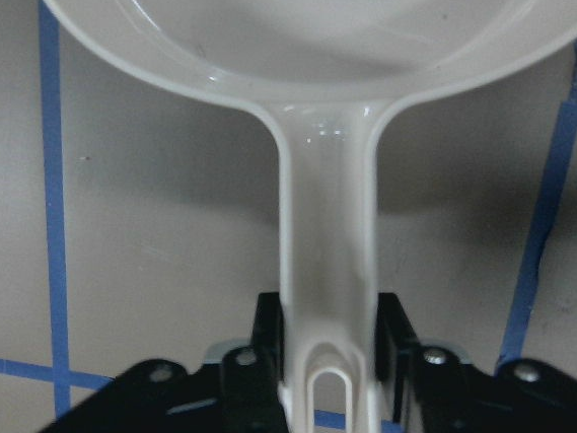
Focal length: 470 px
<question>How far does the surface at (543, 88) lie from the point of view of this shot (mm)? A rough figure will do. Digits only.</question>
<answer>204</answer>
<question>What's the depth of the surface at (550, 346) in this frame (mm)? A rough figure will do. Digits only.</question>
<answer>223</answer>
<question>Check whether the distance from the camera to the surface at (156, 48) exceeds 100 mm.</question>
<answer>yes</answer>
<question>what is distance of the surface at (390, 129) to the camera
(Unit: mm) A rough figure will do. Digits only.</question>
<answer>214</answer>
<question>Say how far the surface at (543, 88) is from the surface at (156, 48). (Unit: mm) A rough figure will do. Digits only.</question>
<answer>163</answer>
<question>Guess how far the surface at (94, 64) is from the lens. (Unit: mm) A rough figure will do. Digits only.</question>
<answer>225</answer>
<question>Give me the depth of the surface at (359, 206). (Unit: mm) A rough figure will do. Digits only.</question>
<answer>151</answer>
